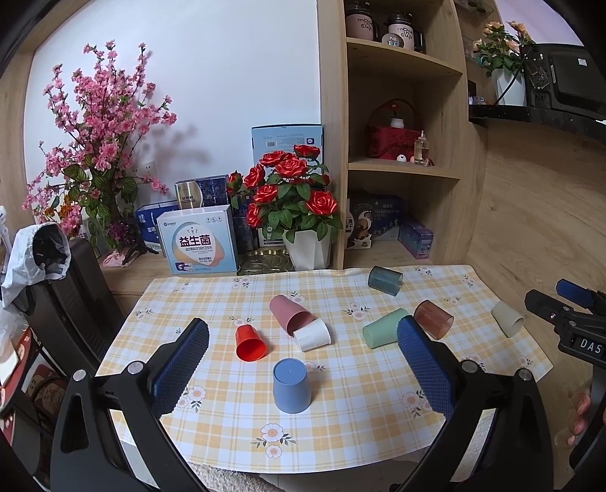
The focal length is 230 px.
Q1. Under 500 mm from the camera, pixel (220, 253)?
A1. No.

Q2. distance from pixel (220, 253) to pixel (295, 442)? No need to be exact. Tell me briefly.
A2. 663 mm

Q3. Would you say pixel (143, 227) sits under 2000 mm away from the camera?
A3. Yes.

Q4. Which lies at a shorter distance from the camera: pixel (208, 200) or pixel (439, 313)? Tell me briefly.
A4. Pixel (439, 313) is in front.

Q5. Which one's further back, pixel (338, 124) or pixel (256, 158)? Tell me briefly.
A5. Pixel (256, 158).

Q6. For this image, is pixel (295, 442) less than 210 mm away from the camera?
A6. No.

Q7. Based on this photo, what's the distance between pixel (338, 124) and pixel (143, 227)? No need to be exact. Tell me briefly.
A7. About 961 mm apart.

